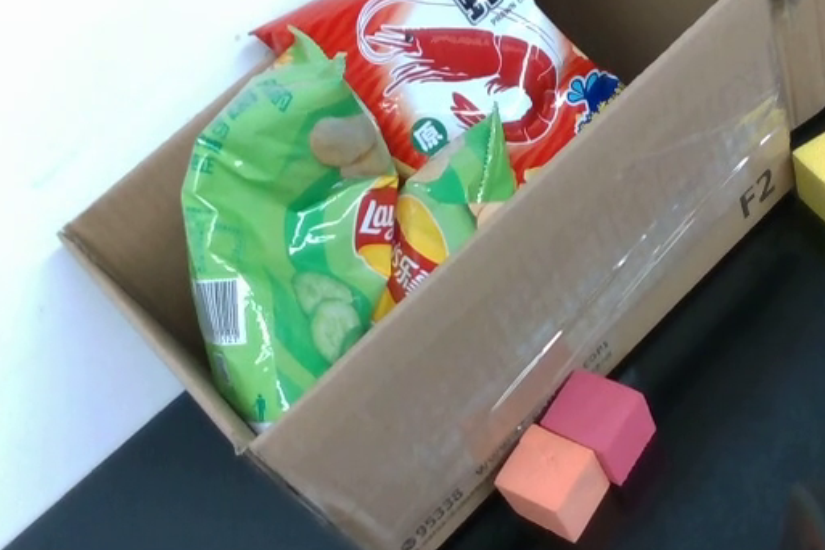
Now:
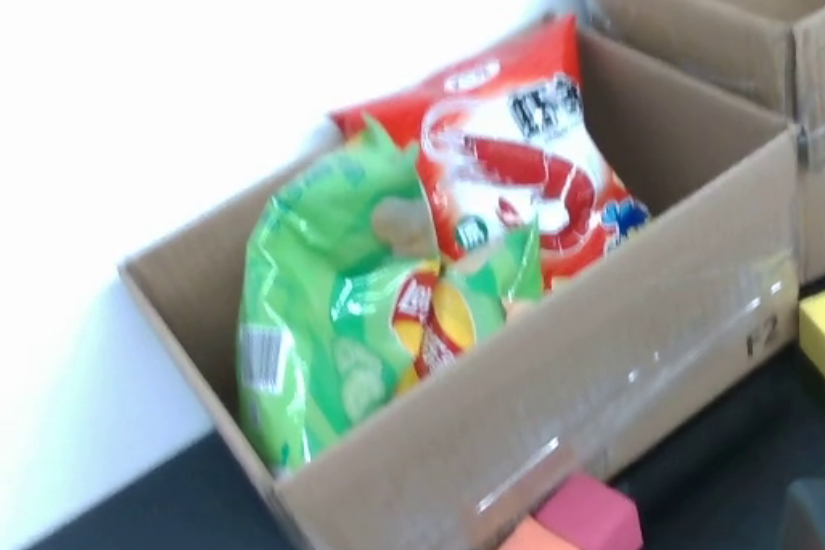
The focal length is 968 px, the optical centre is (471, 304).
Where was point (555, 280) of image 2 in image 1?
[527, 173]
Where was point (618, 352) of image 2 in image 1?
[600, 241]
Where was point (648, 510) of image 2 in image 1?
[658, 394]
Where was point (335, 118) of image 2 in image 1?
[260, 35]
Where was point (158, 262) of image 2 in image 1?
[99, 222]
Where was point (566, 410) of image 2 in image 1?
[555, 311]
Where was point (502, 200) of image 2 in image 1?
[456, 95]
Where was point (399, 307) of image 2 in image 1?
[361, 232]
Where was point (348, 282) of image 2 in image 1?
[300, 214]
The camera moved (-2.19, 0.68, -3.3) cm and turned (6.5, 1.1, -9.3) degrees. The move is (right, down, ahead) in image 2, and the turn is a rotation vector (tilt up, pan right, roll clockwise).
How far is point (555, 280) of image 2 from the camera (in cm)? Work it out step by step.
Same point in image 1: (527, 173)
Lens distortion: small
Corrected for the turn = (527, 173) rotated by (-6.5, -1.1, 9.3) degrees = (519, 292)
Disparity in x = 519 - 555 = -36 px
Pixels from centre = 519 - 471 = 48 px
Depth = (focal length · move right - pixels from centre · move ahead) / disparity = (968 · (-2.19) - 48 · (-3.3)) / (-36) = (-2119.92 - (-158.4)) / (-36) = -1961.52 / (-36) = 54.5 cm
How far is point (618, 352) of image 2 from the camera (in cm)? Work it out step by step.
Same point in image 1: (600, 241)
Lens distortion: small
Corrected for the turn = (600, 241) rotated by (-6.5, -1.1, 9.3) degrees = (581, 371)
Disparity in x = 581 - 618 = -37 px
Pixels from centre = 581 - 471 = 110 px
Depth = (focal length · move right - pixels from centre · move ahead) / disparity = (968 · (-2.19) - 110 · (-3.3)) / (-37) = (-2119.92 - (-363)) / (-37) = -1756.92 / (-37) = 47.5 cm
